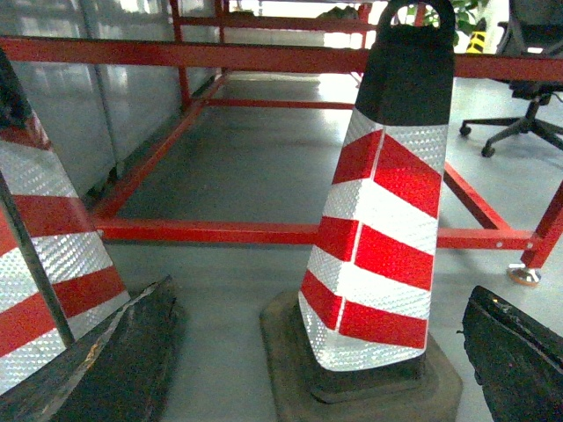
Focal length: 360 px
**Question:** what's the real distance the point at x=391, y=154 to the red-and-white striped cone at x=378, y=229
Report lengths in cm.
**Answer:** 10.7 centimeters

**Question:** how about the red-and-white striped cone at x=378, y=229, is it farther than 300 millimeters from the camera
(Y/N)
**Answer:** Y

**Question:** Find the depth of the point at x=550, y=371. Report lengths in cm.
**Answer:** 6.9 centimeters

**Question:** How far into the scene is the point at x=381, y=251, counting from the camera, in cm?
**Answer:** 51.7 centimeters

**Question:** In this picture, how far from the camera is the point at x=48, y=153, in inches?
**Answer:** 19.0 inches

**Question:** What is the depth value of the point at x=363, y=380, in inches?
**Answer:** 24.7 inches

